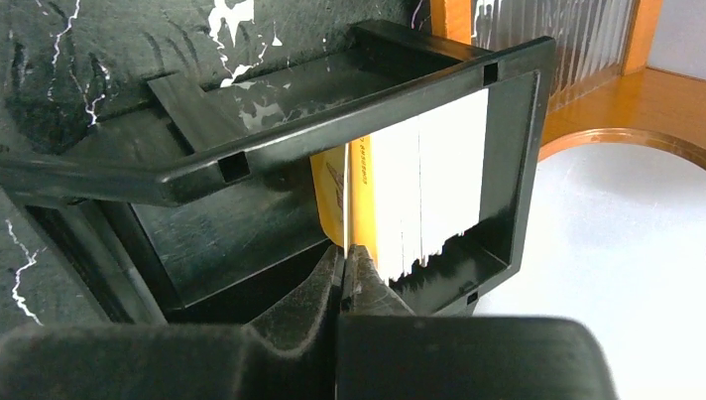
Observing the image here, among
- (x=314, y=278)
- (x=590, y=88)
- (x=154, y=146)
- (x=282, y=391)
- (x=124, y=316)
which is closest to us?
(x=282, y=391)

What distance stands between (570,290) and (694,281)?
9.4 cm

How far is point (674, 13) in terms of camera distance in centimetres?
27.3

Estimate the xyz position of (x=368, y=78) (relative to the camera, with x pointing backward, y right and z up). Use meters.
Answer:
(-0.169, 0.006, 0.047)

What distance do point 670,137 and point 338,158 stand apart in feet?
0.63

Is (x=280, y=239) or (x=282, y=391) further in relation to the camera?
(x=280, y=239)

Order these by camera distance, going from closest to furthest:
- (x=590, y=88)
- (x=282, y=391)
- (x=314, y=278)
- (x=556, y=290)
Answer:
(x=282, y=391)
(x=314, y=278)
(x=590, y=88)
(x=556, y=290)

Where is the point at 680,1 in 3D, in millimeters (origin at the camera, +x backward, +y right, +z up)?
(-269, 213, 129)

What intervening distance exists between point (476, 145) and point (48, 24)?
0.535 feet

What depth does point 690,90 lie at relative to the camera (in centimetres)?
26.5

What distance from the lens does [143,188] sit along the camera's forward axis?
0.337 ft

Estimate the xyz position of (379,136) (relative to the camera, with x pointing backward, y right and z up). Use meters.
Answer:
(-0.158, 0.010, 0.023)

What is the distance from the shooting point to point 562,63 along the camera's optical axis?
275 millimetres

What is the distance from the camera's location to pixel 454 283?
0.22 meters

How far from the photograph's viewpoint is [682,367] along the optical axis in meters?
0.29

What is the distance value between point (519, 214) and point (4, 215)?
8.30 inches

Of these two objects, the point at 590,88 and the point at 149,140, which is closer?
the point at 149,140

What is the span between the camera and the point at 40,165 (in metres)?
0.11

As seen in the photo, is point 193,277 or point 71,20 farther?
point 193,277

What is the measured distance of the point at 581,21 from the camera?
0.869 feet

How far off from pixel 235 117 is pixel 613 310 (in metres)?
0.32

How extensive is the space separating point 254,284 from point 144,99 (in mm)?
105

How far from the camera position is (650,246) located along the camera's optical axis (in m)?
0.30
